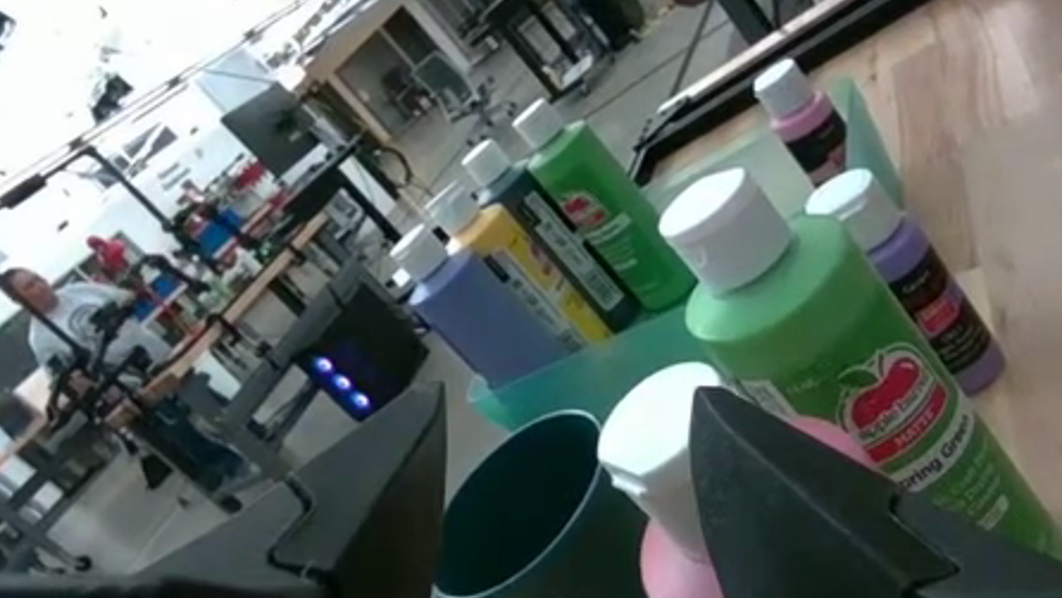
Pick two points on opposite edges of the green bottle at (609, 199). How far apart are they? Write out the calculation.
Real size ≈ 4.6 cm
Edges: (577, 226), (630, 182)
Apparent size = √((630 - 577)² + (226 - 182)²) = 69 px
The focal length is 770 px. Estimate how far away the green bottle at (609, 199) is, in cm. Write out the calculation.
Depth = focal length × real size / apparent size = 770 × 4.6 / 69 = 51.3 cm
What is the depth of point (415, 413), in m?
0.09
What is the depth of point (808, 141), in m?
0.41
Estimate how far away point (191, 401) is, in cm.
289.8
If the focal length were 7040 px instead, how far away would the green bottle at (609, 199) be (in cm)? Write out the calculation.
Depth = focal length × real size / apparent size = 7040 × 4.6 / 69 = 469.3 cm
